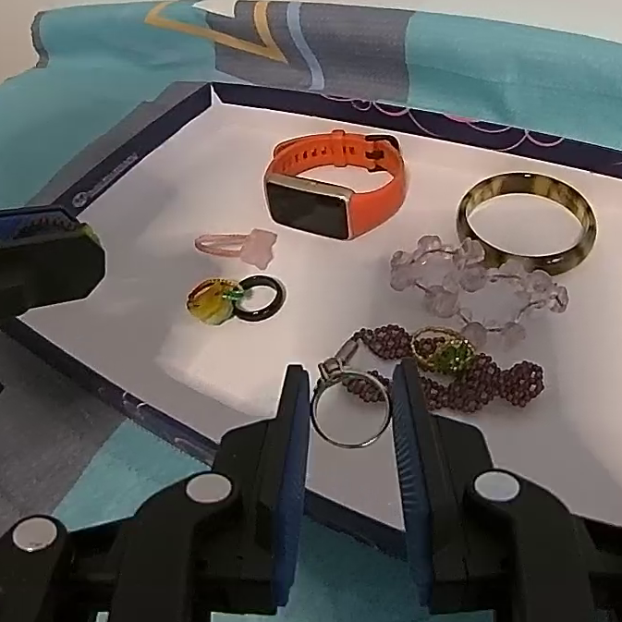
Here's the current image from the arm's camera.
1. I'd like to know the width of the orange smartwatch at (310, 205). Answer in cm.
Roughly 6.3 cm.
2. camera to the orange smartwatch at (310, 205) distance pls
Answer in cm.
Roughly 24.5 cm from the viewpoint.
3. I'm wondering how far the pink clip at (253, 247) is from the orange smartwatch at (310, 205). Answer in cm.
About 3.1 cm apart.
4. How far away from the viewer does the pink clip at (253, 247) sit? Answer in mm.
About 245 mm.
